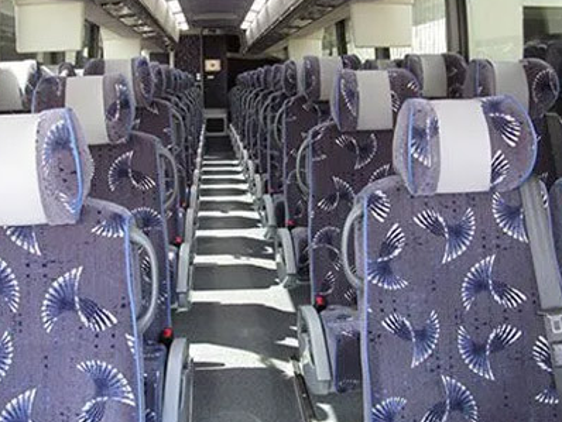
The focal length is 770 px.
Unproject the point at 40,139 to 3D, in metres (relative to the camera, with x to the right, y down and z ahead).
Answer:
(-0.59, -0.18, 1.84)

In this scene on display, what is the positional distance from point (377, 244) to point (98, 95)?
5.39 ft

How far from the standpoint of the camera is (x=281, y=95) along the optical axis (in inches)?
293

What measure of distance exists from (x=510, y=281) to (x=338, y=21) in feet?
37.3

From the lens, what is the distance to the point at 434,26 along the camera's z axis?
8.71 metres

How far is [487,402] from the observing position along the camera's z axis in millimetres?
2296

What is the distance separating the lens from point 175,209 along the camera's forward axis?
16.3ft

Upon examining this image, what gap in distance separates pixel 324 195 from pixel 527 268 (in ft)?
5.40

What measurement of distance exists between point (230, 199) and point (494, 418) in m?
8.24

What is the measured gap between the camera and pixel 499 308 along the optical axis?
2.31 meters

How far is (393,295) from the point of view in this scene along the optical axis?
226cm

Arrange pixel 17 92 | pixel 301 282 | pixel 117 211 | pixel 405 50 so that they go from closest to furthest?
pixel 117 211
pixel 17 92
pixel 301 282
pixel 405 50

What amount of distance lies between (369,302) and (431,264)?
0.73ft

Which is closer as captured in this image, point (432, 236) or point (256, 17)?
point (432, 236)

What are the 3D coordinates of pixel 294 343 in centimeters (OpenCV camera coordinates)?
(8, 82, 479)

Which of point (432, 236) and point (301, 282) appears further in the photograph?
point (301, 282)

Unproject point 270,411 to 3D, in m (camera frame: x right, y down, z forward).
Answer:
(-0.05, 0.98, 3.82)

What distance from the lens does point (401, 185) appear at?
230 centimetres

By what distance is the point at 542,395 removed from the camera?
2297mm

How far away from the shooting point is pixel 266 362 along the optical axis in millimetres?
4482

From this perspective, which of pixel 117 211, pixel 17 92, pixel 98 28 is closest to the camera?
pixel 117 211

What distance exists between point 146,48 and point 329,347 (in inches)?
617

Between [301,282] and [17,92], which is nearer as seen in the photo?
[17,92]
